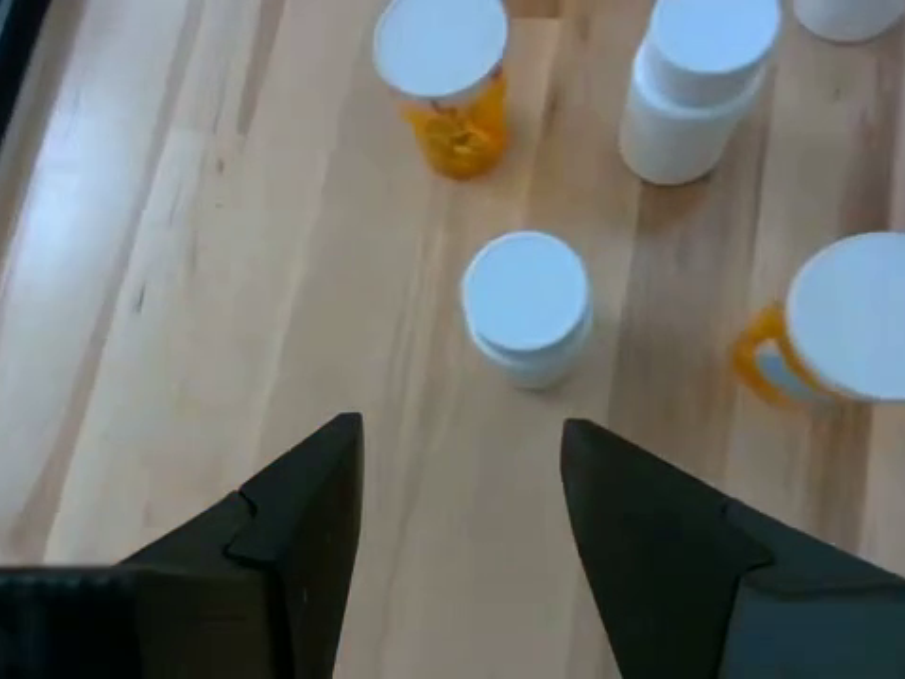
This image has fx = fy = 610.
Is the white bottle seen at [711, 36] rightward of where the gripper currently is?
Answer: Yes
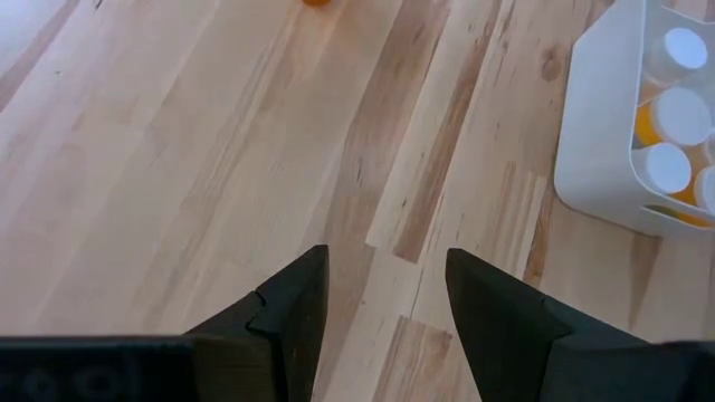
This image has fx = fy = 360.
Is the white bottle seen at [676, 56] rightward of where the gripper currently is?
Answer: Yes
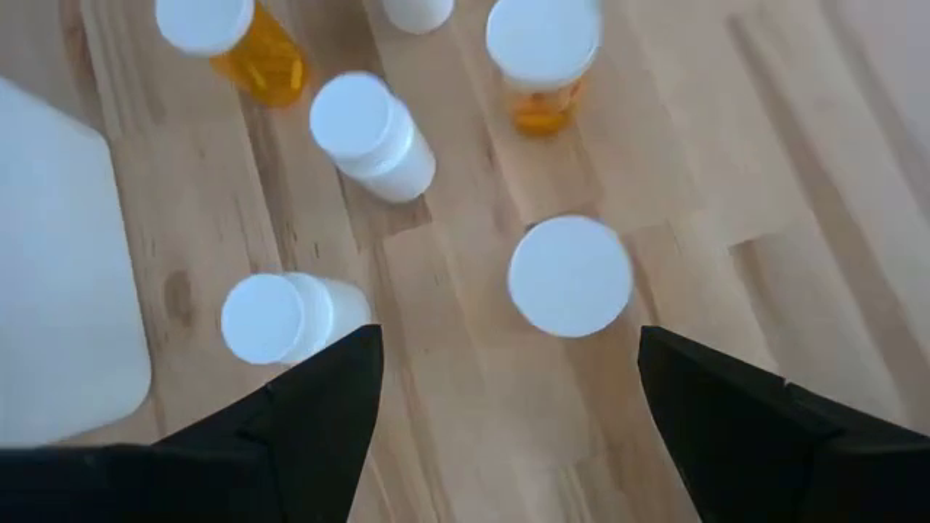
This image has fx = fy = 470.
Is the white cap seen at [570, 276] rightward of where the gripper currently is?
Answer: Yes
